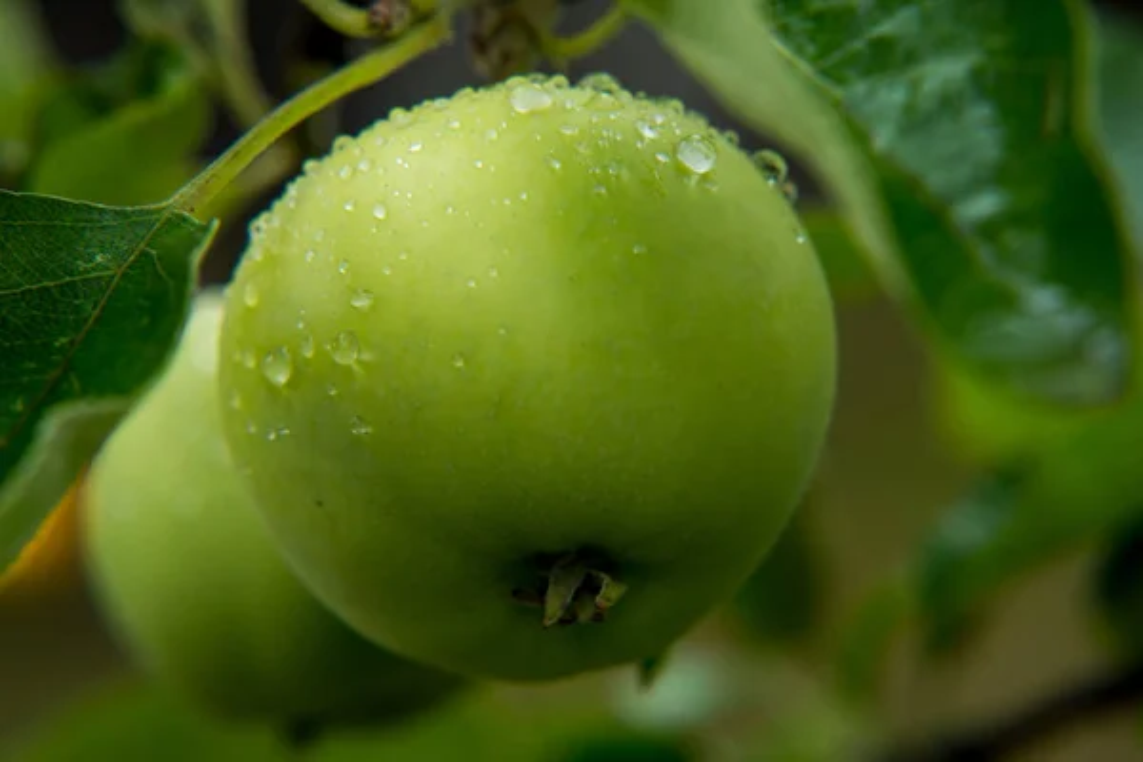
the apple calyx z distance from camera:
257mm
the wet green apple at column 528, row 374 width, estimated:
66mm
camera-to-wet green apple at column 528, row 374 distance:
242mm
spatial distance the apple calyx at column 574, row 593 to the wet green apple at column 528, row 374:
29mm
